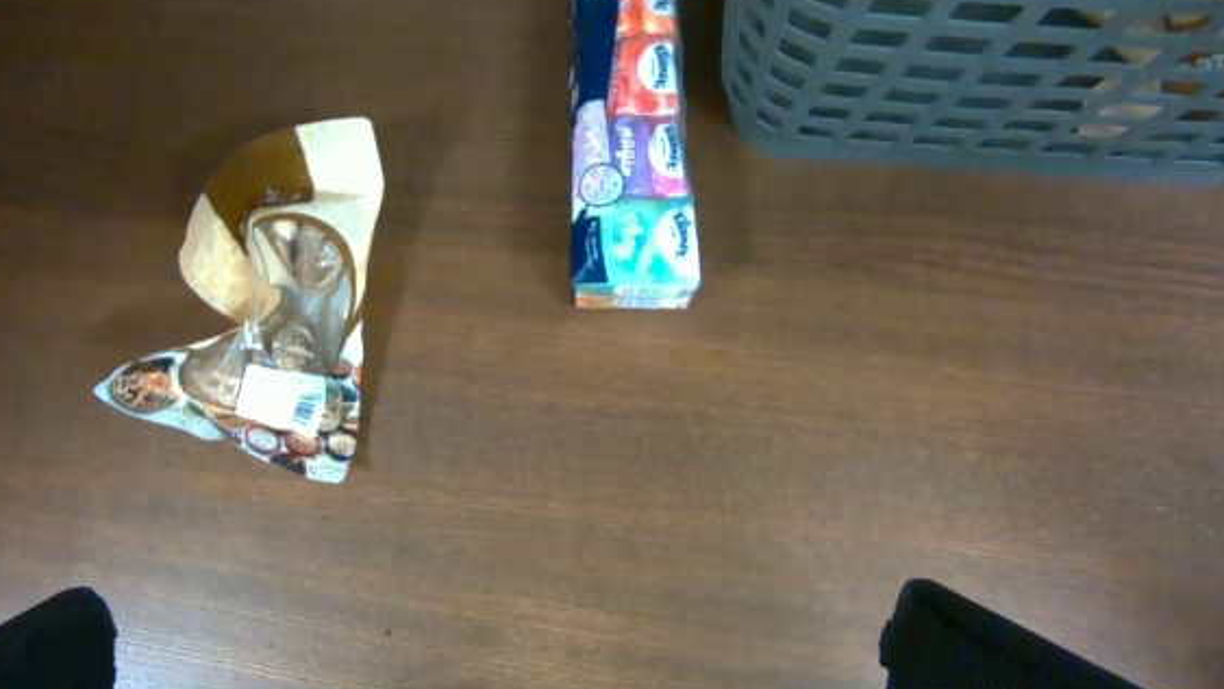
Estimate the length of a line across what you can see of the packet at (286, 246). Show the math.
Real span ~ 19.8 cm
Edges: (218, 439), (331, 122)
Span in the image = sqrt((331 - 218)**2 + (439 - 122)**2) = 337 px
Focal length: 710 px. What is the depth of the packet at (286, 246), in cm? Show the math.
Depth = focal length * real span / span in the image = 710 * 19.8 / 337 = 41.7 cm
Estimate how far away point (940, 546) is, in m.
0.41
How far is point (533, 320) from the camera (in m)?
0.45
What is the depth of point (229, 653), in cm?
41.9
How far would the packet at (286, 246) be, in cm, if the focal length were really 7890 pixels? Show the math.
Depth = focal length * real span / span in the image = 7890 * 19.8 / 337 = 463.6 cm
